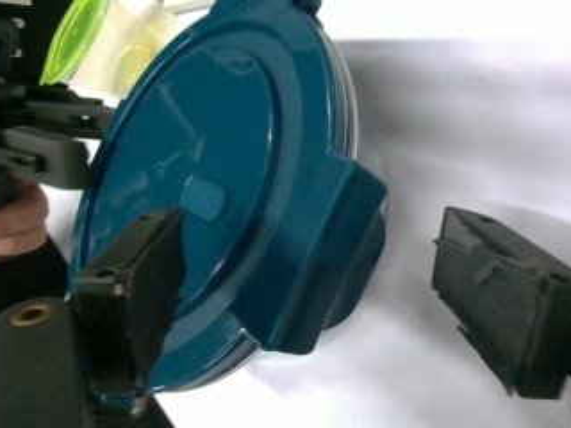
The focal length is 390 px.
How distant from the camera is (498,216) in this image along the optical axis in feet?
0.431

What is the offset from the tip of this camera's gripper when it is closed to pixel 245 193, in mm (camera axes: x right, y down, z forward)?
(-16, -13, 4)

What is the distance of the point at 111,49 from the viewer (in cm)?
33.4

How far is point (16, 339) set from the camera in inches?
2.19

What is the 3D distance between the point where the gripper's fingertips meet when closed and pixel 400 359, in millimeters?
62

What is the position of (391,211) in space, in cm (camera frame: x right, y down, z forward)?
(4.2, -0.1, 15.7)

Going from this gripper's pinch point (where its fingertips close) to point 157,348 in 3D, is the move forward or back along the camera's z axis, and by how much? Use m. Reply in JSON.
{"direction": "back", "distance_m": 0.036}

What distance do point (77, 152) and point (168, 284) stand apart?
127 mm

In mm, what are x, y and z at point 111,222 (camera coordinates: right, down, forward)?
(-81, 4, 176)

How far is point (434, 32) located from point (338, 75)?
0.287 feet

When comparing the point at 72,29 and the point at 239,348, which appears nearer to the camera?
the point at 239,348

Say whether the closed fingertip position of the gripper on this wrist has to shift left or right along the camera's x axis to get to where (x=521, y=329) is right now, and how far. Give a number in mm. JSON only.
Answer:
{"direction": "right", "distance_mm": 37}

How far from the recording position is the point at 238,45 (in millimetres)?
140

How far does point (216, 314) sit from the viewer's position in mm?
109

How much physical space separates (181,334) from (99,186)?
0.123 metres

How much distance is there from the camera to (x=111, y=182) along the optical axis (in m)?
0.188

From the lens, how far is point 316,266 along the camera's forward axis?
9.5 cm

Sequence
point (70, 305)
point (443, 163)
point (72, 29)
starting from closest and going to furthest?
point (70, 305) → point (443, 163) → point (72, 29)

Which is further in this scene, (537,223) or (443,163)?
(443,163)

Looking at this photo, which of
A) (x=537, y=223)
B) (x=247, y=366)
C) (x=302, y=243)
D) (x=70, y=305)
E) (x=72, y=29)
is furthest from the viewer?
(x=72, y=29)

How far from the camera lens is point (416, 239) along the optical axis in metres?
0.147

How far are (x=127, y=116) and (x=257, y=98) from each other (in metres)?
0.110

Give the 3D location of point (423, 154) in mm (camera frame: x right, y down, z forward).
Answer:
(54, -24, 155)

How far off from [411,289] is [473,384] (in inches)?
1.38

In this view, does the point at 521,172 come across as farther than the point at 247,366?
No

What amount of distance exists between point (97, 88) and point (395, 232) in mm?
333

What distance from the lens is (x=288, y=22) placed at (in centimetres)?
11.6
